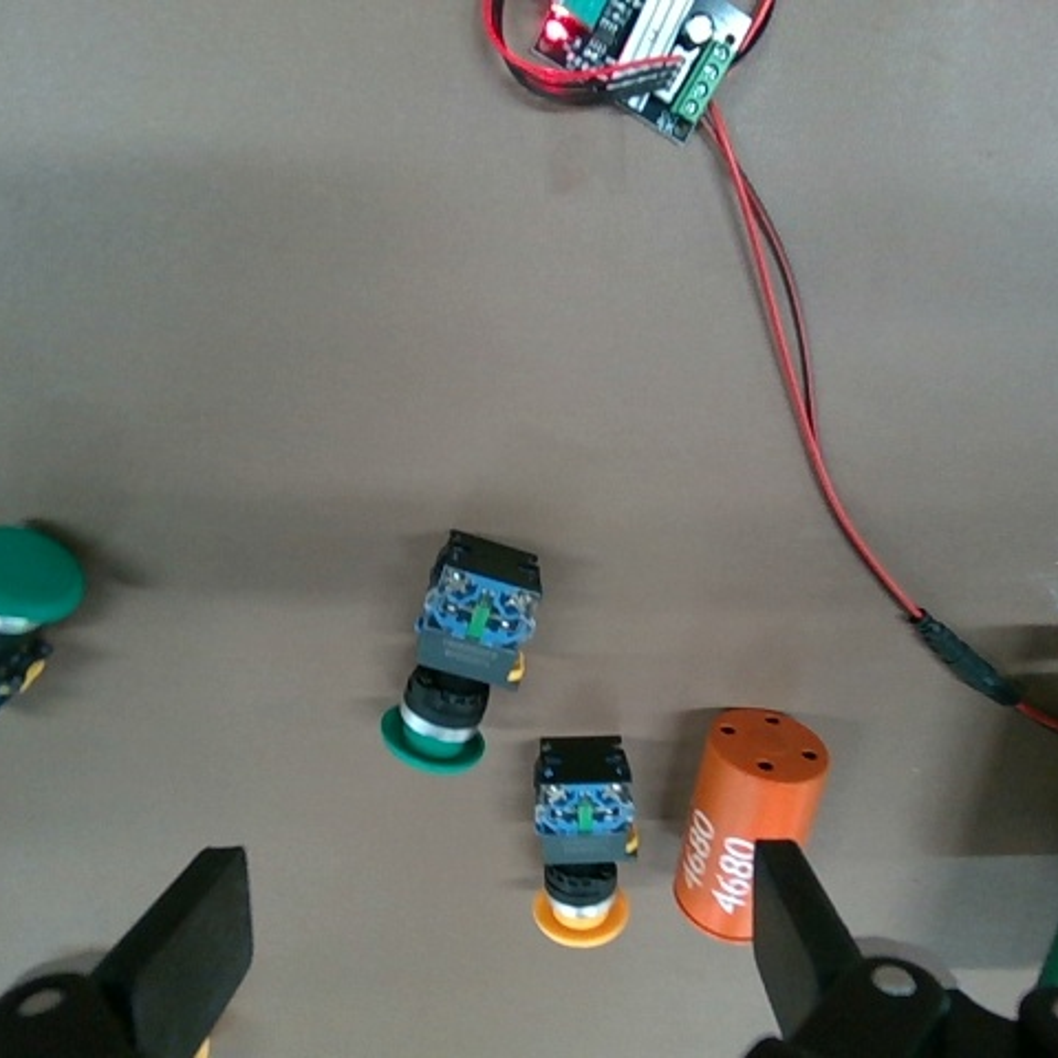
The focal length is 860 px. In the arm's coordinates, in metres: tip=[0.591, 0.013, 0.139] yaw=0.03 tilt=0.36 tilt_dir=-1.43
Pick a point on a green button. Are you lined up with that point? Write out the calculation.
Green button: pixel (461, 649)
Where the gripper would land: (510, 559)
Gap right in the picture ≈ -0.017 m
Gap up in the picture ≈ -0.026 m
Picture right, in the arm's axes = (cos(yaw), sin(yaw)) = (cos(0.03), sin(0.03)) = (1.000, 0.030)
Picture up, in the arm's axes = (-sin(yaw), cos(yaw)) = (-0.030, 1.000)
Move = gap right · picture right + gap up · picture up = -0.017 · (1.000, 0.030) + (-0.026) · (-0.030, 1.000) = (-0.016, -0.027) m
New position = tip + move = (0.591, 0.013) + (-0.016, -0.027) = (0.575, -0.014) m
Length of the move = √((-0.016)² + (-0.027)²) = 0.031 m
Lined up (within 0.02 m)? 0.031 ≥ 0.02, so no
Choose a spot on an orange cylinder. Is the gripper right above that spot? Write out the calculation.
Orange cylinder: pixel (750, 823)
Where the gripper would land: (510, 559)
Gap right in the picture ≈ 0.081 m
Gap up in the picture ≈ -0.096 m
Picture right, in the arm's axes = (cos(yaw), sin(yaw)) = (cos(0.03), sin(0.03)) = (1.000, 0.030)
Picture up, in the arm's axes = (-sin(yaw), cos(yaw)) = (-0.030, 1.000)
Move = gap right · picture right + gap up · picture up = 0.081 · (1.000, 0.030) + (-0.096) · (-0.030, 1.000) = (0.084, -0.094) m
New position = tip + move = (0.591, 0.013) + (0.084, -0.094) = (0.675, -0.081) m
Length of the move = √(0.084² + (-0.094)²) = 0.126 m
Lined up (within 0.02 m)? 0.126 ≥ 0.02, so no
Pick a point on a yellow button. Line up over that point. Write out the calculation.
Yellow button: pixel (580, 838)
Where the gripper would land: (510, 559)
Gap right in the picture ≈ 0.022 m
Gap up in the picture ≈ -0.113 m
Picture right, in the arm's axes = (cos(yaw), sin(yaw)) = (cos(0.03), sin(0.03)) = (1.000, 0.030)
Picture up, in the arm's axes = (-sin(yaw), cos(yaw)) = (-0.030, 1.000)
Move = gap right · picture right + gap up · picture up = 0.022 · (1.000, 0.030) + (-0.113) · (-0.030, 1.000) = (0.025, -0.112) m
New position = tip + move = (0.591, 0.013) + (0.025, -0.112) = (0.616, -0.099) m
Length of the move = √(0.025² + (-0.112)²) = 0.115 m
Lined up before the move (within 0.02 m)? 0.115 ≥ 0.02, so no
